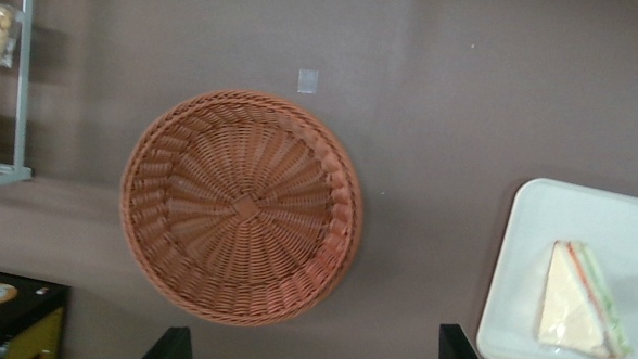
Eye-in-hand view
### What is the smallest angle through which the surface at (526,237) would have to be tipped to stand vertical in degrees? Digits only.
89

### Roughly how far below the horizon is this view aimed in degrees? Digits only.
81

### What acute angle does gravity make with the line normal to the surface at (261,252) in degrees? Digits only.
5

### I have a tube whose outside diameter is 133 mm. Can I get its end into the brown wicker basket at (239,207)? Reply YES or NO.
YES

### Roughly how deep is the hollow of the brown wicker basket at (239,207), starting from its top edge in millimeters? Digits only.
52

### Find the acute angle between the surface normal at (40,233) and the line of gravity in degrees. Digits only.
0

